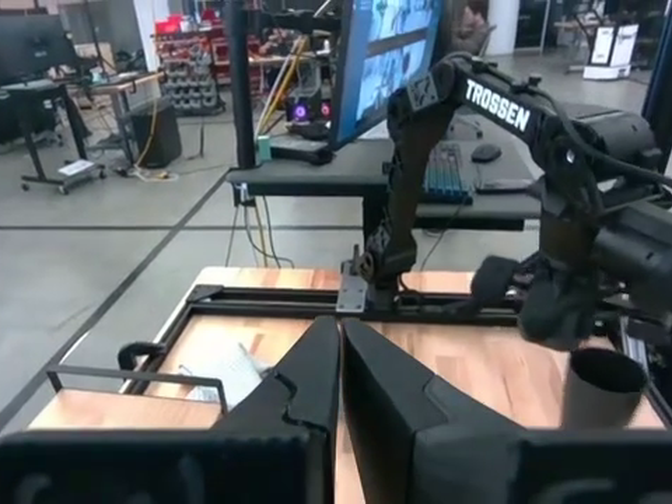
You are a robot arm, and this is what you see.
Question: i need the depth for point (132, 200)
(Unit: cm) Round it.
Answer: The camera is 357 cm from point (132, 200).

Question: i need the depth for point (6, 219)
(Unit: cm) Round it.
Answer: The camera is 332 cm from point (6, 219).

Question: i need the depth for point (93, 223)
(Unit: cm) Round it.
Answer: The camera is 320 cm from point (93, 223).

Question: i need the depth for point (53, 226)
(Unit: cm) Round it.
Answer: The camera is 320 cm from point (53, 226).

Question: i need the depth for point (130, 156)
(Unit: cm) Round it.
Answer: The camera is 424 cm from point (130, 156).

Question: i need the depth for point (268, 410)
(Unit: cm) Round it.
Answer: The camera is 6 cm from point (268, 410).

